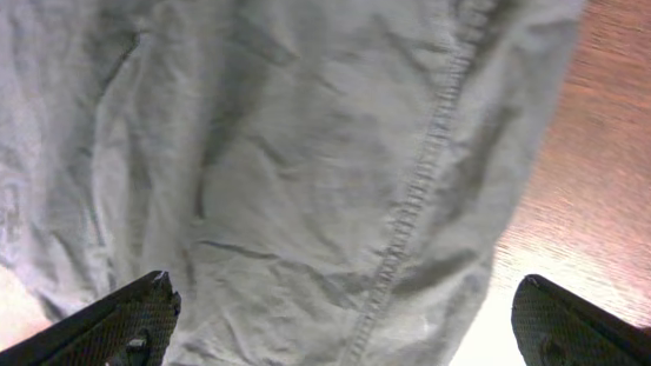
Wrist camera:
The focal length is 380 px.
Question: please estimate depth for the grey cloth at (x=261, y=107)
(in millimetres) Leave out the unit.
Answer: 271

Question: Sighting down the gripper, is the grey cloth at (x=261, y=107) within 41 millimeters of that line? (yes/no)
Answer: no

